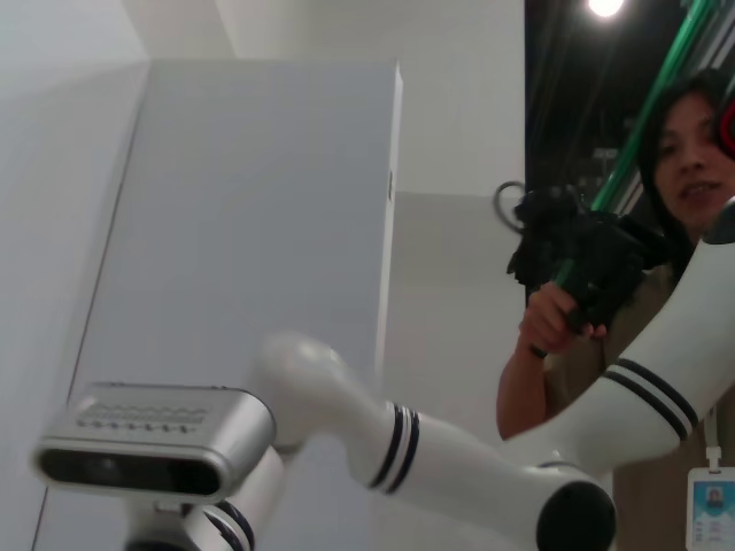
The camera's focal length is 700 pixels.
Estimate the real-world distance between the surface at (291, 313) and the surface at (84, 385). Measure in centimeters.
28.2cm
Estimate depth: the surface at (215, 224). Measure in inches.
39.3in
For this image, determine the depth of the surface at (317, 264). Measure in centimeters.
96.5cm
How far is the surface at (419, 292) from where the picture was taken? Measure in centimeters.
209.2cm
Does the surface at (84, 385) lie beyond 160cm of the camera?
no
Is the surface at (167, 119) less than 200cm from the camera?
yes
